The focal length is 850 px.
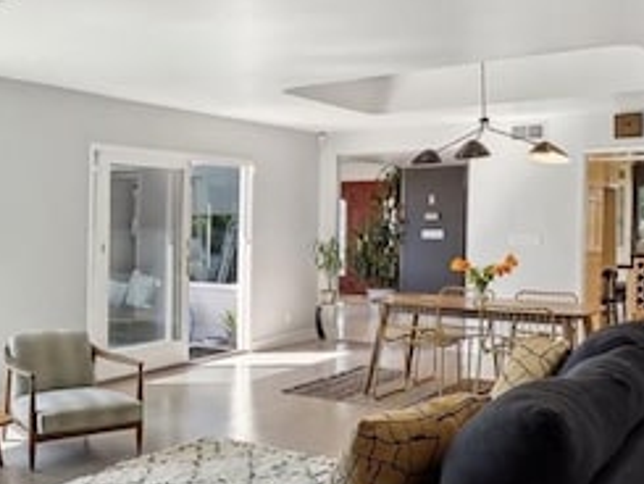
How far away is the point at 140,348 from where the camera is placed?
757 cm

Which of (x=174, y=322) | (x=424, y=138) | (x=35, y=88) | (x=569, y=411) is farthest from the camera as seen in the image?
(x=424, y=138)

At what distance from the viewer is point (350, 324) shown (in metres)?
11.5

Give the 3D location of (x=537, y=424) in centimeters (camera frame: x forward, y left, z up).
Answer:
(214, -48, -43)

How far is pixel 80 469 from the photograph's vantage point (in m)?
4.61

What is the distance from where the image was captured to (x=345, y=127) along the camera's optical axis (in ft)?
31.7

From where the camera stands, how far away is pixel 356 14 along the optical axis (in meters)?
4.39

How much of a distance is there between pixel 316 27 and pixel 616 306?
657cm

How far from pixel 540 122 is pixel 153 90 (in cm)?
422

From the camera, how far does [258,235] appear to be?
9.14 meters

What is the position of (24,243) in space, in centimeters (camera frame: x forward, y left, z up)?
(610, 222, -1)

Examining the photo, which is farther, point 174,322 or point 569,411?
point 174,322

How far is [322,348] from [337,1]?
5.68 meters

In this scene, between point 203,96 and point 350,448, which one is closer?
point 350,448

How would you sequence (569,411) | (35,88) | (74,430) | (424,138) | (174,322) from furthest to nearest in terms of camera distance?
(424,138), (174,322), (35,88), (74,430), (569,411)

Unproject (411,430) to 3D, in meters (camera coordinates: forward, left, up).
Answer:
(2.47, -0.23, -0.52)

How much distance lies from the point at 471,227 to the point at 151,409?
4.59 m

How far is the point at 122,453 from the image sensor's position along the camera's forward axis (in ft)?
16.3

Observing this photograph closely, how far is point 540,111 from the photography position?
8.82 meters

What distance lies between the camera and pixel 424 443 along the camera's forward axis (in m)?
2.47

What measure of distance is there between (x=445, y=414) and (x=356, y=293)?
43.2 feet

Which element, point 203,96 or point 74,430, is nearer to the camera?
point 74,430

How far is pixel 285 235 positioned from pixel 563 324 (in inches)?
146
